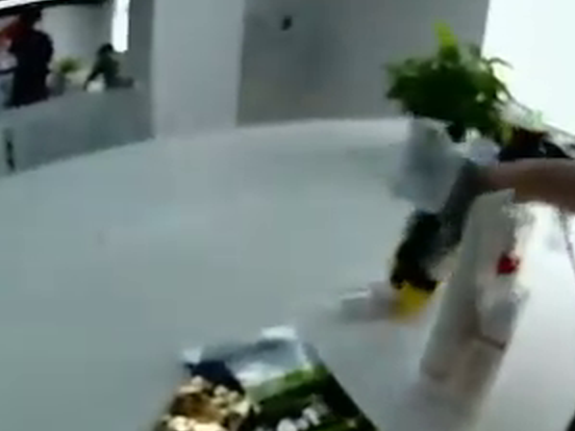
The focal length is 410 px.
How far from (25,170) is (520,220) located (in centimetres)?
109.6

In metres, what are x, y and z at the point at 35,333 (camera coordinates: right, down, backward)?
(-0.273, 0.110, -0.364)

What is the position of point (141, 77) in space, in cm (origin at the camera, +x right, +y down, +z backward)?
(-101.7, -101.1, -265.4)

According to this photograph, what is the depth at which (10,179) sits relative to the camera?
861 millimetres

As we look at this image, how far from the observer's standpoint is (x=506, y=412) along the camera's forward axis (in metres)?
0.29

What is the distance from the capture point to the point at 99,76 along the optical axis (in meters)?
3.75

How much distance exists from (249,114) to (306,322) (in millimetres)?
3406

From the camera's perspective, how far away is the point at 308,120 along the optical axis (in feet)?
10.51

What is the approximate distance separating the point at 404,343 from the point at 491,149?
0.82m

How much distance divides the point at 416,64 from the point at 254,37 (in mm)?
2634

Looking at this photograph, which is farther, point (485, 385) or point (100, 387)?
point (100, 387)

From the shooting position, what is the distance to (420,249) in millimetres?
402

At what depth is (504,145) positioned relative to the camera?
3.317 ft

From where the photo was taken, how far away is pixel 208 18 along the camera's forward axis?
2.60m

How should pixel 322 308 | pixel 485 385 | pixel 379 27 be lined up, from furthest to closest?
pixel 379 27, pixel 322 308, pixel 485 385

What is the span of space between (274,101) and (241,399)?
10.782ft

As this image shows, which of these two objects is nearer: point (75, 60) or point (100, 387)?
point (100, 387)

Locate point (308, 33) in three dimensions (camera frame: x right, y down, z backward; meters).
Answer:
(0.143, -1.432, -2.965)

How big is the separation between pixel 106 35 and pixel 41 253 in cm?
491.4

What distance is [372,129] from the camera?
1441 mm

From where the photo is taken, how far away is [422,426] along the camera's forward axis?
11.24 inches

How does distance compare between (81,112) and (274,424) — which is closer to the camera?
(274,424)

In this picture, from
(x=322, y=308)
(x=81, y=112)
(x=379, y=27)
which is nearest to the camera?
(x=322, y=308)
